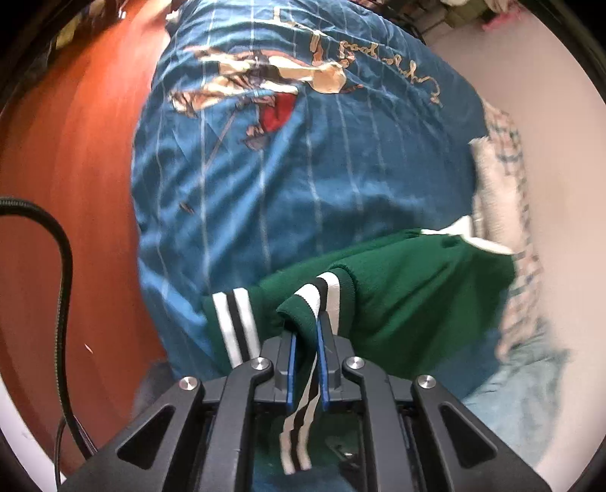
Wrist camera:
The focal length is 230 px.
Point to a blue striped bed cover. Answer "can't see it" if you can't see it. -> (303, 170)
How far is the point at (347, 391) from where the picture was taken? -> 68 millimetres
